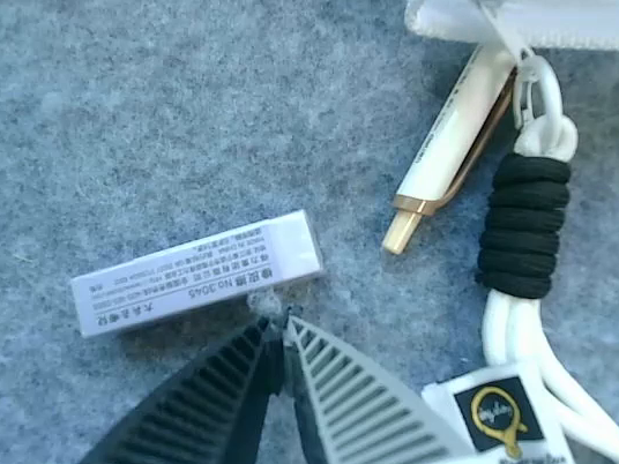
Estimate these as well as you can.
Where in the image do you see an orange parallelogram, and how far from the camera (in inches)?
Not in frame
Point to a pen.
column 452, row 158
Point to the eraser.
column 199, row 272
